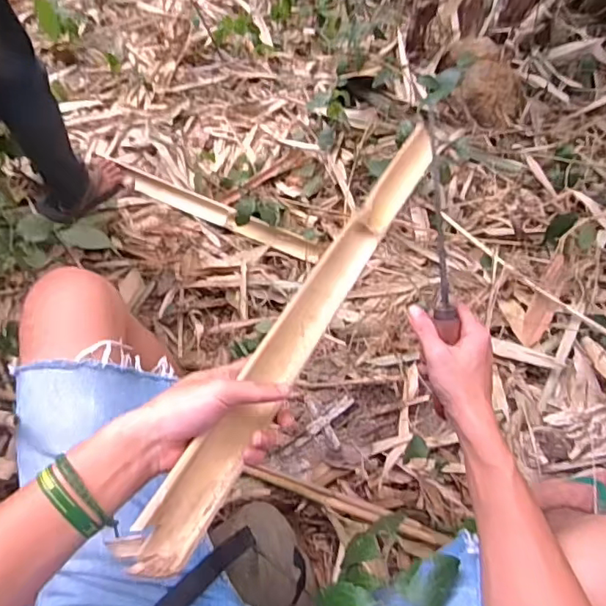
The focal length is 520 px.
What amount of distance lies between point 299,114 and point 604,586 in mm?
1324

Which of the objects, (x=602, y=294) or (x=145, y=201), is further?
(x=145, y=201)

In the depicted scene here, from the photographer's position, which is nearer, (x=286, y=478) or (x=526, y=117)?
(x=286, y=478)

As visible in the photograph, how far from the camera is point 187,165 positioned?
136.8 cm

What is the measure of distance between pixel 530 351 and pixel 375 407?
1.156 ft

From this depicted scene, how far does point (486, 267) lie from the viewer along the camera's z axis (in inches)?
47.51

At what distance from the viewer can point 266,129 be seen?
146.4 cm

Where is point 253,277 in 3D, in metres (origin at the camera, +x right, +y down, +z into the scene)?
(-0.115, -0.059, 1.211)

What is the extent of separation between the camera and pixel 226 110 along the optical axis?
1.485 metres

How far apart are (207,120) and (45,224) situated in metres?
0.547

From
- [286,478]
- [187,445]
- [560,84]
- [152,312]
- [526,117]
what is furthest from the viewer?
[560,84]

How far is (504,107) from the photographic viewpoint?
171.9 cm

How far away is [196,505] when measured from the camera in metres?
0.417

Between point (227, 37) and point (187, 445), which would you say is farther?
point (227, 37)

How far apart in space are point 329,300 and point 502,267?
747mm

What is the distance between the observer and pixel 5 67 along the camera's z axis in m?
0.911

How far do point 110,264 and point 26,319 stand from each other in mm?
672

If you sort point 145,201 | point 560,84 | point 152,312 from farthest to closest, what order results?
point 560,84
point 145,201
point 152,312

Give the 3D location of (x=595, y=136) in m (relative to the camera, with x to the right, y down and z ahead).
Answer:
(0.995, -0.566, 1.776)

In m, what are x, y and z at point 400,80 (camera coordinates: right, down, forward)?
(0.304, -0.696, 1.630)

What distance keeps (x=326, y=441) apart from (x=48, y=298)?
0.573m

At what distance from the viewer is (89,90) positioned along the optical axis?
159.5 centimetres

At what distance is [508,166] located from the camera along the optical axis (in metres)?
1.580
